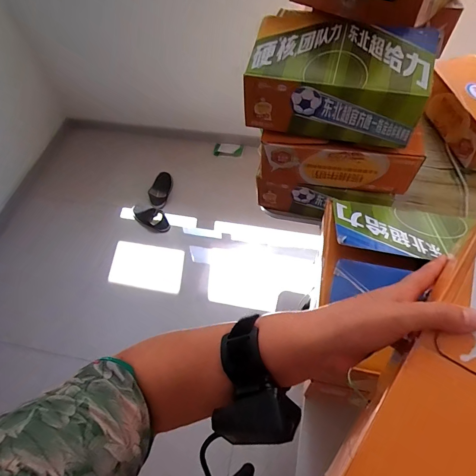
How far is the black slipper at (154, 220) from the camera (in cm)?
177.0
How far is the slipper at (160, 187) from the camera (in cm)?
185.1
